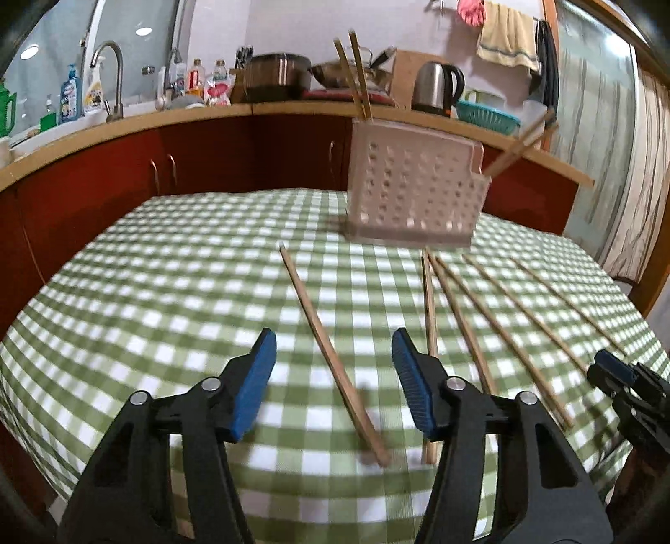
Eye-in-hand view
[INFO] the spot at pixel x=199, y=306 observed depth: 0.20 m
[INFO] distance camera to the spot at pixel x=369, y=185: 0.28 m
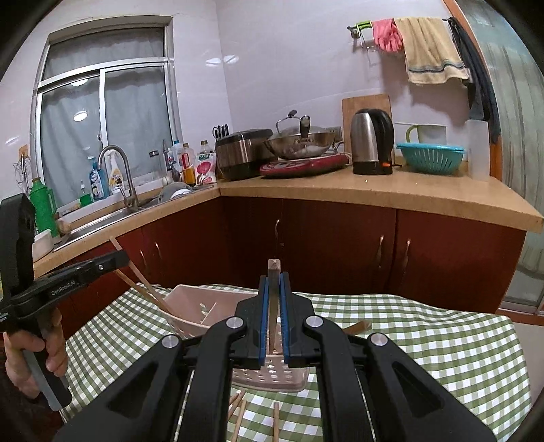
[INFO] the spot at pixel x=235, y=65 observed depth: 1.24 m
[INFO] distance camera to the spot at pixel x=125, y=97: 1.01 m
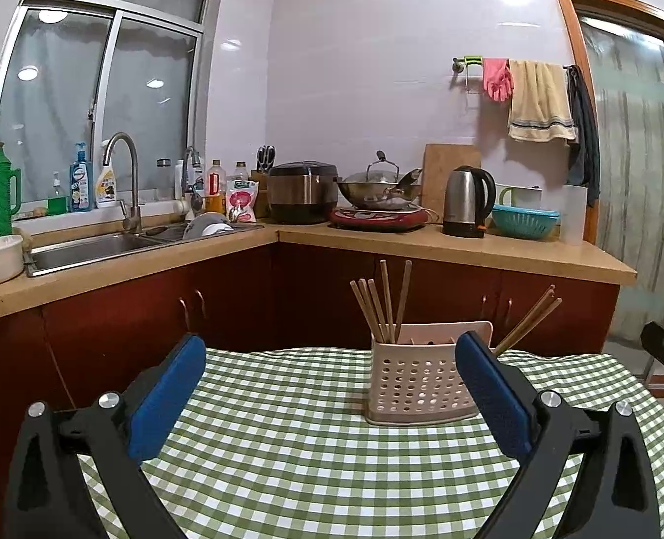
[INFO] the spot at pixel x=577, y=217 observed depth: 0.80 m
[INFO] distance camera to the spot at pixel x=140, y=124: 1.13 m
